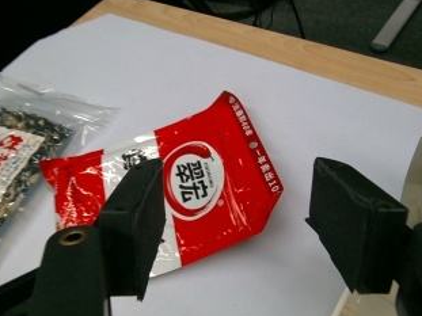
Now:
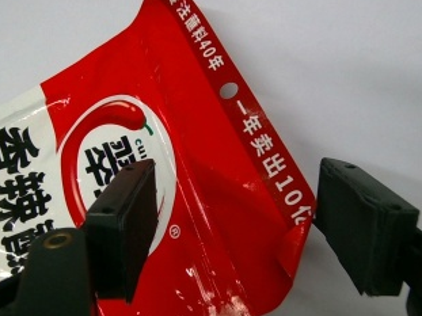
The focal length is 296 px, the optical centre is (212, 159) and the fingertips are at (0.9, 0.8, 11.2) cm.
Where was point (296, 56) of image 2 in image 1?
[288, 135]
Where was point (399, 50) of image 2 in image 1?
[337, 138]
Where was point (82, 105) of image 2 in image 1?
[176, 143]
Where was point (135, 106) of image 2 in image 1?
[205, 147]
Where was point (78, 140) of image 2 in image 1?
[173, 160]
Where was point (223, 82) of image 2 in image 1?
[251, 141]
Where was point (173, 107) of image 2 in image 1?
[225, 149]
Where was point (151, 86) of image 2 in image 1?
[214, 138]
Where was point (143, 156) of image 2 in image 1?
[207, 171]
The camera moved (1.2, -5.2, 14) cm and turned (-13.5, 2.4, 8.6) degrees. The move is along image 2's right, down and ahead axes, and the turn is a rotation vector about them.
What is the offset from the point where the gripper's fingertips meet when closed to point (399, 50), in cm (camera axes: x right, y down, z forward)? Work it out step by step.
In image 1: (337, 138)
Lens distortion: small
With the camera's turn undone = (337, 138) rotated by (13.5, -2.4, -8.6) degrees = (319, 48)
Parallax in x = 319 - 399 = -80 px
Pixels from centre = 319 - 212 = 107 px
Depth = (focal length · move right - pixels from centre · move ahead) / parallax = (296 · 1.2 - 107 · 14) / (-80) = (355.2 - 1498) / (-80) = -1142.8 / (-80) = 14.3 cm
Right of the camera = (x - centre x) · depth / focal length = (399 - 212) · 14.3 / 296 = 9.0 cm
Down from the camera = (y - centre y) · depth / focal length = (50 - 159) · 14.3 / 296 = -5.3 cm
Offset = (right, down, depth) - fingertips = (9.0, -5.3, 14.3) - (0.9, 0.8, 11.2) = (8.1, -6.1, 3.1) cm
Is that point where the fingertips would close? no
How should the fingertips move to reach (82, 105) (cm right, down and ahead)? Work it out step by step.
In image 1: (176, 143)
Lens distortion: small
With the camera's turn undone = (176, 143) rotated by (13.5, -2.4, -8.6) degrees = (154, 78)
Parallax in x = 154 - 82 = 72 px
Pixels from centre = 154 - 212 = -58 px
Depth = (focal length · move right - pixels from centre · move ahead) / parallax = (296 · 1.2 - (-58) · 14) / 72 = (355.2 - (-812)) / 72 = 1167.2 / 72 = 16.2 cm
Right of the camera = (x - centre x) · depth / focal length = (82 - 212) · 16.2 / 296 = -7.1 cm
Down from the camera = (y - centre y) · depth / focal length = (105 - 159) · 16.2 / 296 = -3.0 cm
Offset = (right, down, depth) - fingertips = (-7.1, -3.0, 16.2) - (0.9, 0.8, 11.2) = (-8.0, -3.8, 5.0) cm
Is that point where the fingertips would close? no
